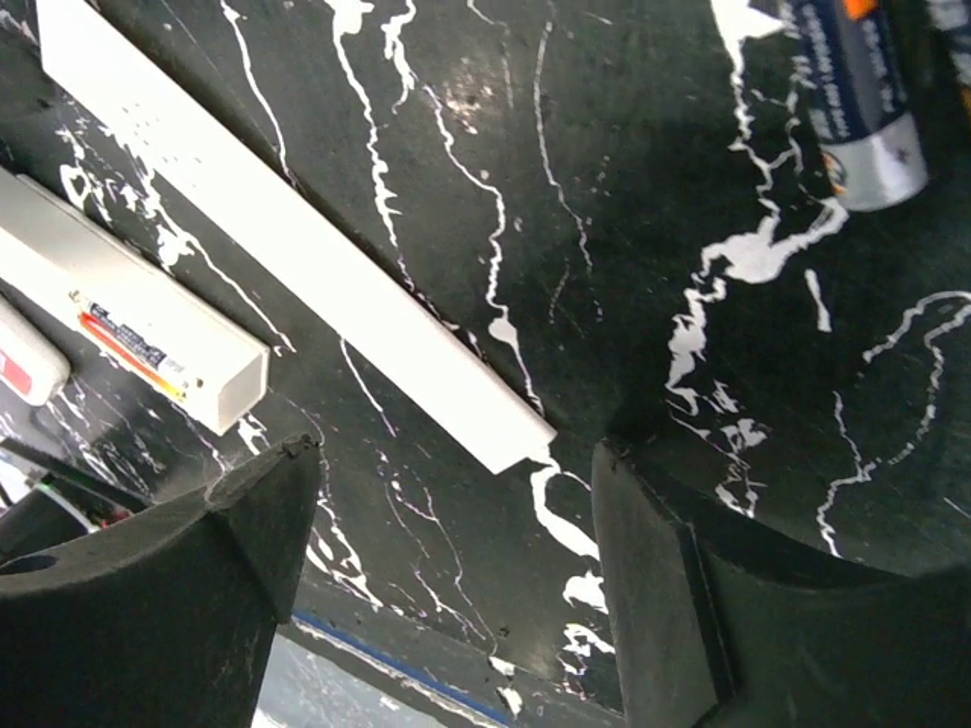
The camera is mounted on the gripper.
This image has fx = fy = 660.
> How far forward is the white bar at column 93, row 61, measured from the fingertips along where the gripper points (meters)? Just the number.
0.072
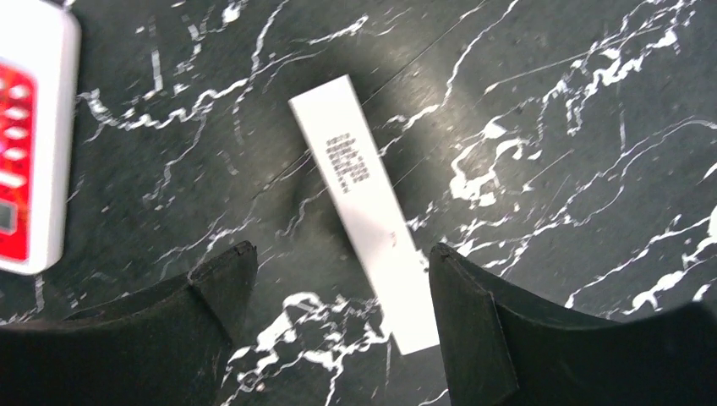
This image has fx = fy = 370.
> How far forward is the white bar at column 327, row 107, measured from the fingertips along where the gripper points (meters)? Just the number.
0.062
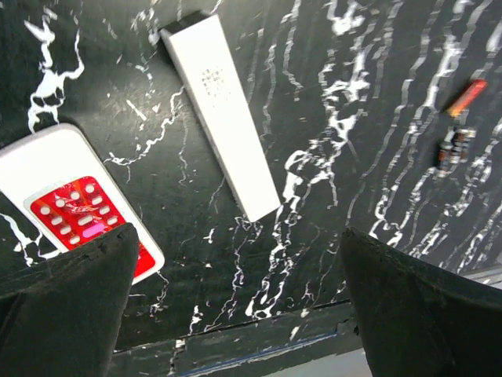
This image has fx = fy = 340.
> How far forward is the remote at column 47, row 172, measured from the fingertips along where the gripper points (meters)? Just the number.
0.051
